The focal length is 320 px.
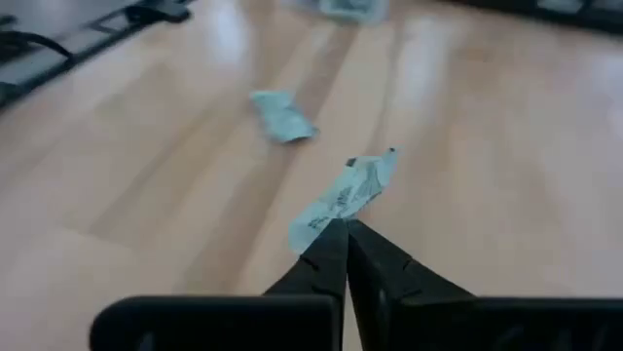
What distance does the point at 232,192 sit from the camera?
0.573 feet

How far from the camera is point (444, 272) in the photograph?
6.14 inches

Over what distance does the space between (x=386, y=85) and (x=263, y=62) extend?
0.107m

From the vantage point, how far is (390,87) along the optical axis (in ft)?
0.874

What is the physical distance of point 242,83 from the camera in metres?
0.245

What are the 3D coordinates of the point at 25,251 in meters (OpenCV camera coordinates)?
(-0.131, 0.033, 0.143)

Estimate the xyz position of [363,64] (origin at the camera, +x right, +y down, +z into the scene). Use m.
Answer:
(0.046, -0.103, 0.288)

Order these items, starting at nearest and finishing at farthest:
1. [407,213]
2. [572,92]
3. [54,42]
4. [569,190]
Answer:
[407,213]
[569,190]
[54,42]
[572,92]

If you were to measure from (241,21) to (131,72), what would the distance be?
0.130 metres

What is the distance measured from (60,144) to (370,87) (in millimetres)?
219

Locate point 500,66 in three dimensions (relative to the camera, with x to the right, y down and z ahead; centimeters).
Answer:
(19.0, -11.2, 31.7)

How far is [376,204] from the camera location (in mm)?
181

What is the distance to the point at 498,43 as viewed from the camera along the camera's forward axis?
1.178 feet

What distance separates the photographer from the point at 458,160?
0.696ft

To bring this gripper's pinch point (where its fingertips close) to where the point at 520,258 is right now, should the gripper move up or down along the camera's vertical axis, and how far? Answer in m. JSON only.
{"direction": "down", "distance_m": 0.024}

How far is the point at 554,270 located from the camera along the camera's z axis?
6.35 inches

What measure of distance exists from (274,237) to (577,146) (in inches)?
9.38

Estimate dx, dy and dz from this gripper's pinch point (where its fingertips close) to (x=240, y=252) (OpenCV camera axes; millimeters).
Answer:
(-46, 17, 44)

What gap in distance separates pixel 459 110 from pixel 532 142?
0.057m

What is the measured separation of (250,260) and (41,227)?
0.103 meters

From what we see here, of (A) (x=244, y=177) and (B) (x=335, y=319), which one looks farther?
(A) (x=244, y=177)

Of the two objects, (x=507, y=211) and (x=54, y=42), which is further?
(x=54, y=42)

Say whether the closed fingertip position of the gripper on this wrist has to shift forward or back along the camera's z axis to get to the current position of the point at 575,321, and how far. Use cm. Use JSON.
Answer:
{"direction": "back", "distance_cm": 7.4}

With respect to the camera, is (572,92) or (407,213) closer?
(407,213)

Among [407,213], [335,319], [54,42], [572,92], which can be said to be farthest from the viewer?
[572,92]

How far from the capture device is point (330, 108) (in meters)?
0.236

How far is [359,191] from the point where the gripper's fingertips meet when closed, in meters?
0.030
